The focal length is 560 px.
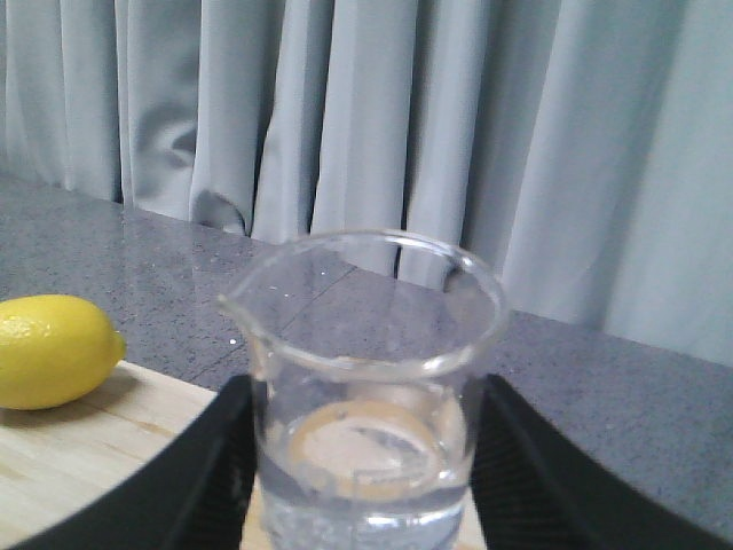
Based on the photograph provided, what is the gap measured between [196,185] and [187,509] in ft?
2.249

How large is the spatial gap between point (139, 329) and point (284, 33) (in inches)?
14.32

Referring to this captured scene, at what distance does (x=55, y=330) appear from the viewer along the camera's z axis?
309mm

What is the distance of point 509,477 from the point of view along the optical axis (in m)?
0.091

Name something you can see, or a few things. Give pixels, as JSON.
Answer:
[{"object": "clear glass beaker", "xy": [367, 377]}]

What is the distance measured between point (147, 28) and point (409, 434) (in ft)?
2.319

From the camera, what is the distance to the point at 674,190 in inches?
20.96

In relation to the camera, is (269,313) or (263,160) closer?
(269,313)

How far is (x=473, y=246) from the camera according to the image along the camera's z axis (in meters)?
0.625

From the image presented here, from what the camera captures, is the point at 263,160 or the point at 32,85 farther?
the point at 32,85

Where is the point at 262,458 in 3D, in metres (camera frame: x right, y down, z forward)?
(-0.020, 0.036, 0.104)

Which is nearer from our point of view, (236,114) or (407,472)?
(407,472)

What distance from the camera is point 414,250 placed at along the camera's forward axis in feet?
0.382

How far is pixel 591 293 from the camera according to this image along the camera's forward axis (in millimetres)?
584

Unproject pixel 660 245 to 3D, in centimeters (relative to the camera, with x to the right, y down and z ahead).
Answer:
(28.1, -1.7, 54.8)

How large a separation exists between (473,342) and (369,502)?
3.3 cm

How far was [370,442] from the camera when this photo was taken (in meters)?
0.099

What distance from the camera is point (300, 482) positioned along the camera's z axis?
0.097 metres
